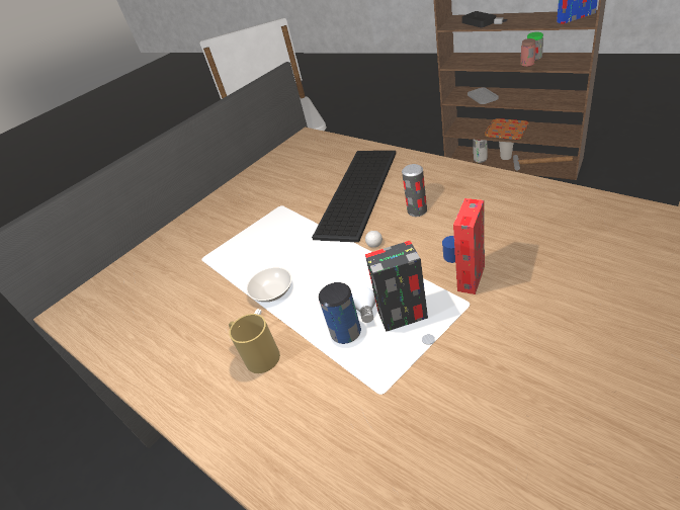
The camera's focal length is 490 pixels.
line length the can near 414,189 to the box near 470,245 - 1ft.
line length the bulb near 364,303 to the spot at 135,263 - 2ft.
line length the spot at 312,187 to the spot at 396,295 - 2ft.
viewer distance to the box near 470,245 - 3ft.
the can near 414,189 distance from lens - 4ft.
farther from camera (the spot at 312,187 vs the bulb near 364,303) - The spot at 312,187.
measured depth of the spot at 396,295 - 3ft.
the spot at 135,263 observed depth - 5ft.
